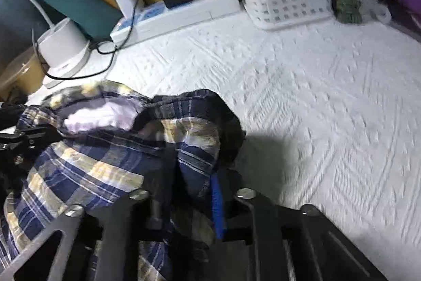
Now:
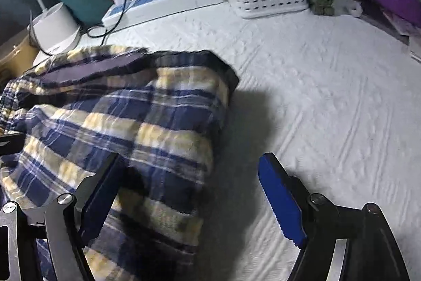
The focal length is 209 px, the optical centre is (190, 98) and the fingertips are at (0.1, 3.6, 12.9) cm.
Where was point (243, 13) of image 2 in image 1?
[263, 24]
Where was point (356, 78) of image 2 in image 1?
[391, 100]
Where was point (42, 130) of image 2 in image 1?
[49, 168]
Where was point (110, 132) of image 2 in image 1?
[117, 185]
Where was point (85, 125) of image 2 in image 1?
[91, 173]
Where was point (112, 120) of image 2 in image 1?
[122, 173]
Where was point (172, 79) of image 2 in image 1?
[176, 132]
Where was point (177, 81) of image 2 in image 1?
[181, 133]
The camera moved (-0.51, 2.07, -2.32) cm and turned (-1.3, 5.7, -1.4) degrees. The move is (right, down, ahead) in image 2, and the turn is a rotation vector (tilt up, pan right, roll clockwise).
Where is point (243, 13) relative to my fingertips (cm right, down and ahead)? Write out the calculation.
In image 1: (263, 24)
Lens distortion: too large to triangulate
Depth by eye ~ 23.3 cm
Right of the camera ~ 6.4 cm
Down from the camera ~ -10.3 cm
From the fingertips = (right, down, depth) - fingertips = (6.4, -10.3, 23.3) - (0.1, 3.6, 12.9) = (6.3, -13.9, 10.4) cm
Would closing now pinch that exact spot? no
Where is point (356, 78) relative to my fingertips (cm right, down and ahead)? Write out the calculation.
In image 1: (391, 100)
Lens distortion: too large to triangulate
Depth by eye ~ 14.0 cm
Right of the camera ~ 14.5 cm
Down from the camera ~ -1.7 cm
From the fingertips = (right, down, depth) - fingertips = (14.5, -1.7, 14.0) - (0.1, 3.6, 12.9) = (14.4, -5.3, 1.1) cm
Would closing now pinch that exact spot? no
